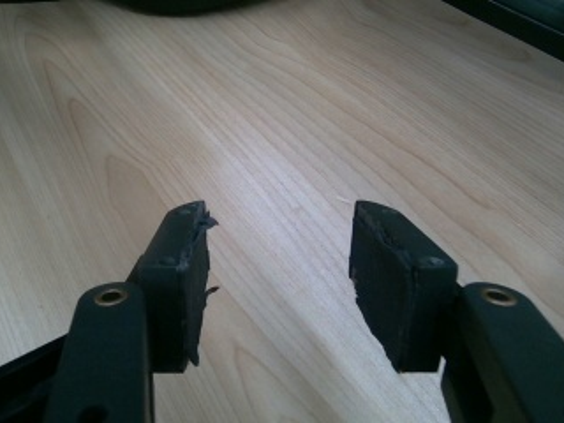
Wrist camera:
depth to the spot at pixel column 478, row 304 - 0.069m.
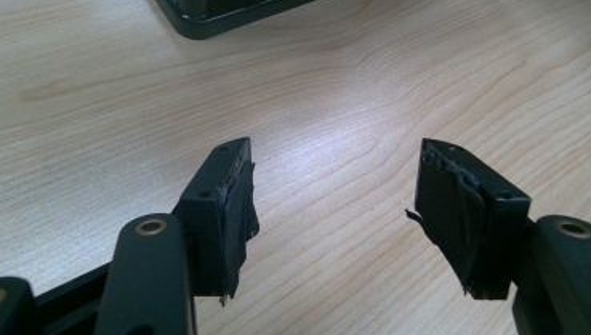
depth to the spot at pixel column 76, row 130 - 0.156m.
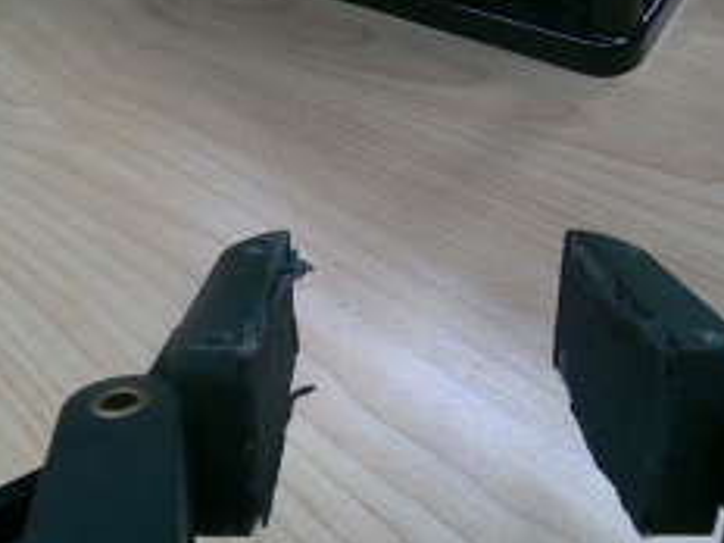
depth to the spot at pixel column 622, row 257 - 0.090m.
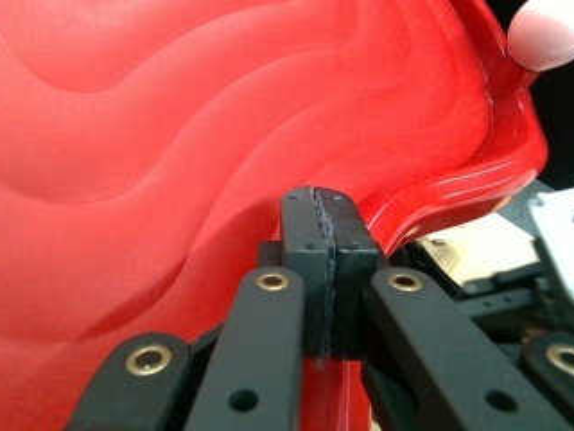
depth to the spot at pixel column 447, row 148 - 0.161m.
